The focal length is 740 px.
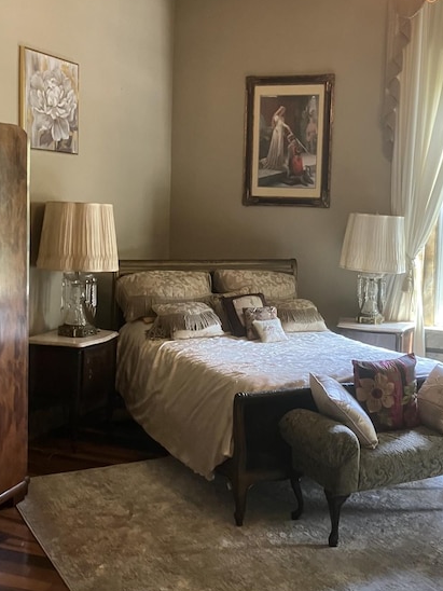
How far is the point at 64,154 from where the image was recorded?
15.3 ft

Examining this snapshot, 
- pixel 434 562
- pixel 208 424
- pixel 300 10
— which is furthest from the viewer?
pixel 300 10

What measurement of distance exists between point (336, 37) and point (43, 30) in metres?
2.31

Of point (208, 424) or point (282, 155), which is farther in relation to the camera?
point (282, 155)

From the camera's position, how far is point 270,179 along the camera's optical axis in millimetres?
5867

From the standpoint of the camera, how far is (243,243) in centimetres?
600

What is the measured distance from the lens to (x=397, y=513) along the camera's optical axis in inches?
143

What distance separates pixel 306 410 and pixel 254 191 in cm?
276

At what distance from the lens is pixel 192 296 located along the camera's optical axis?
511cm

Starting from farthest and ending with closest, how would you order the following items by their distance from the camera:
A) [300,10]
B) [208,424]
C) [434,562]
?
[300,10] > [208,424] > [434,562]

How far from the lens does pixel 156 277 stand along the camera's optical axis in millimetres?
5082

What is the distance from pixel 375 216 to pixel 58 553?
122 inches

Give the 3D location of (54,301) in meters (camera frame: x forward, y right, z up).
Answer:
(4.75, -1.06, -0.04)

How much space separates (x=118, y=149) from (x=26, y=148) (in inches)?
71.7

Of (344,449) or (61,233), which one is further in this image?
(61,233)

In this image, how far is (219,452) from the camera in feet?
11.9

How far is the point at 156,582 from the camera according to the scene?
2988mm

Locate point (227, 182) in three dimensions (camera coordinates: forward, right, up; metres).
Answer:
(6.01, 0.05, 0.92)

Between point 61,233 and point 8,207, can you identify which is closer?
point 8,207

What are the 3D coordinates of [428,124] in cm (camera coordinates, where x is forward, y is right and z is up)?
(532, 152, 126)

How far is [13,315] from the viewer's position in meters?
3.54

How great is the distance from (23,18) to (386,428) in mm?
2997

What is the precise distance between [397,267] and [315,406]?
1.85 m
